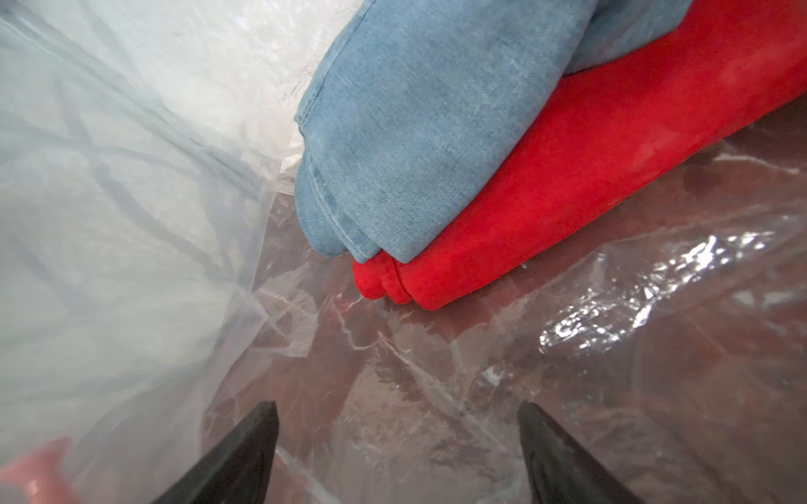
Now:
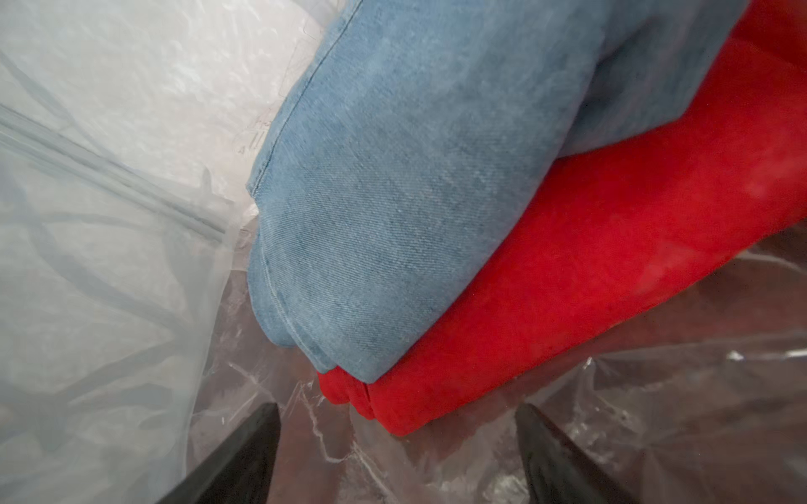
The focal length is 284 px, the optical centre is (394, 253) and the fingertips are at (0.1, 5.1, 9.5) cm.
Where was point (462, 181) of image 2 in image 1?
[500, 69]
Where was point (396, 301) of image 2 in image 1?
[433, 186]
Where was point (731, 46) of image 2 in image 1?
out of view
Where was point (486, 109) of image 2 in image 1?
[525, 7]
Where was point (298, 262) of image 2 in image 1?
[348, 164]
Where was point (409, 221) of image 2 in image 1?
[452, 112]
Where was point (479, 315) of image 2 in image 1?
[501, 199]
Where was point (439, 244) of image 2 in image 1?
[475, 129]
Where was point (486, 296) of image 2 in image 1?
[508, 183]
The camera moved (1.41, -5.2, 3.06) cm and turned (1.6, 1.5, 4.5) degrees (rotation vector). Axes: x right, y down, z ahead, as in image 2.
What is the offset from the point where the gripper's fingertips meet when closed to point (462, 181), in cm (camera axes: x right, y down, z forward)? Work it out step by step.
Match in image 1: (500, 69)
Lens distortion: small, but non-square pixels can throw off triangulation
Depth ~ 9.8 cm
Right of the camera ~ 2.3 cm
Down from the camera ~ -2.3 cm
Offset = (right, down, depth) - fingertips = (2.3, -2.3, 9.8) - (0.1, 5.1, 9.5) = (2.2, -7.4, 0.3) cm
Between the fingers? no
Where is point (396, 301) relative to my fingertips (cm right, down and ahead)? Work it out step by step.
Match in image 1: (433, 186)
Lens distortion: small, but non-square pixels can throw off triangulation
Depth ~ 12.6 cm
Right of the camera = (x - centre x) * depth / focal length = (396 - 394) * 12.6 / 284 = 0.1 cm
Down from the camera = (y - centre y) * depth / focal length = (301 - 253) * 12.6 / 284 = 2.1 cm
Offset = (right, down, depth) - fingertips = (0.1, 2.1, 12.6) - (0.1, 5.1, 9.5) = (0.0, -3.0, 3.1) cm
Between the fingers? no
